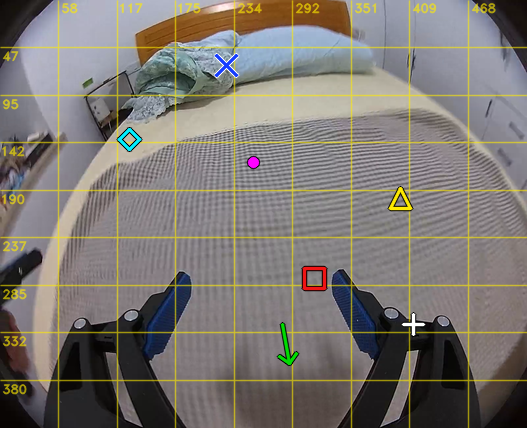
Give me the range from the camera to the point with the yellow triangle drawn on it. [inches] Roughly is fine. Around 13in
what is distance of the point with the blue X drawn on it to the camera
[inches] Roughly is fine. Around 28in
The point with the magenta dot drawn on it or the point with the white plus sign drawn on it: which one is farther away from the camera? The point with the magenta dot drawn on it
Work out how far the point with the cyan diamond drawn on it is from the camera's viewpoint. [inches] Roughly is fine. Around 26in
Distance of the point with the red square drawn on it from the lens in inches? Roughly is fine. Around 10in
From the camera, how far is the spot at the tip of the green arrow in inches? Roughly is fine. Around 8in
